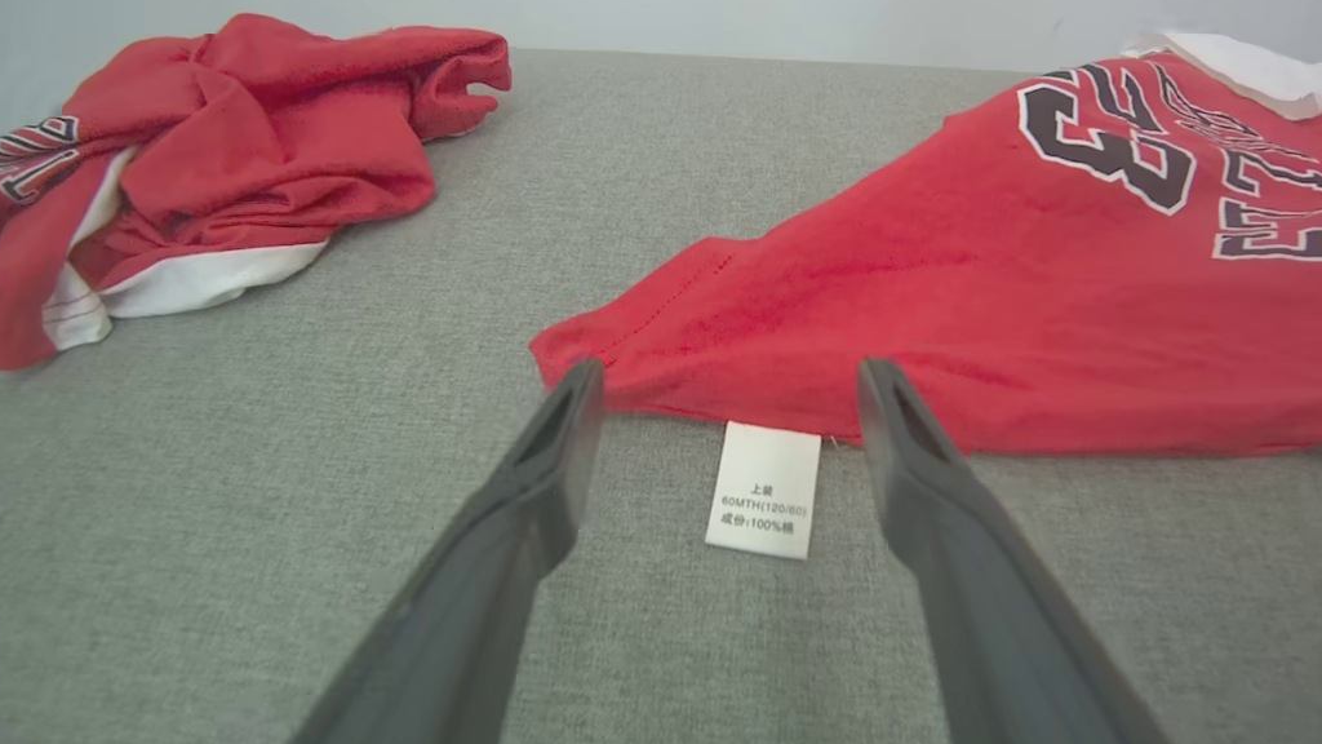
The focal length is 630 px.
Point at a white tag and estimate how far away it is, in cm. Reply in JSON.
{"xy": [771, 457], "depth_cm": 17.4}
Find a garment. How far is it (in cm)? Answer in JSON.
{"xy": [151, 202], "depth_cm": 20.5}
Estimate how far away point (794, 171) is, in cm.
27.6
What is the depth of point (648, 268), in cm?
22.7
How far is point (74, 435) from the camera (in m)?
0.180
